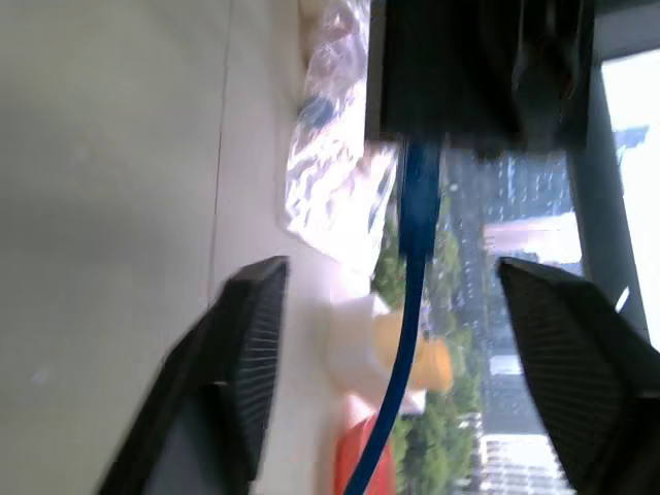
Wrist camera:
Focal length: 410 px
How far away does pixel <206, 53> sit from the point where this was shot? 0.301 m.
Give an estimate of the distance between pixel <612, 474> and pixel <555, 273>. 0.035 m.
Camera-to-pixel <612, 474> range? 0.063 m.
